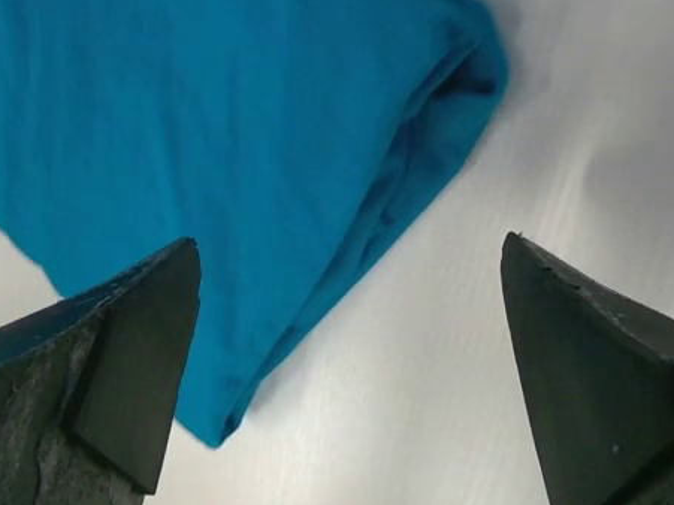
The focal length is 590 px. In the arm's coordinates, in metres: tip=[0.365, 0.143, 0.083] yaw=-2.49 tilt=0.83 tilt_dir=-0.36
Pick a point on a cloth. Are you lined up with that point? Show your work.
Cloth: pixel (206, 66)
Where the gripper would land if it went straight down: (448, 196)
Gap right in the picture ≈ -0.086 m
Gap up in the picture ≈ 0.043 m
Picture right, in the arm's axes = (cos(yaw), sin(yaw)) = (cos(-2.49), sin(-2.49)) = (-0.795, -0.606)
Picture up, in the arm's axes = (-sin(yaw), cos(yaw)) = (0.606, -0.795)
Move = gap right * picture right + gap up * picture up = -0.086 * (-0.795, -0.606) + 0.043 * (0.606, -0.795) = (0.094, 0.018) m
Target = tip + move = (0.365, 0.143) + (0.094, 0.018) = (0.459, 0.161) m
Length of the move = sqrt(0.094^2 + 0.018^2) = 0.096 m
Lined up (within 0.02 m)? 0.096 >= 0.02, so no
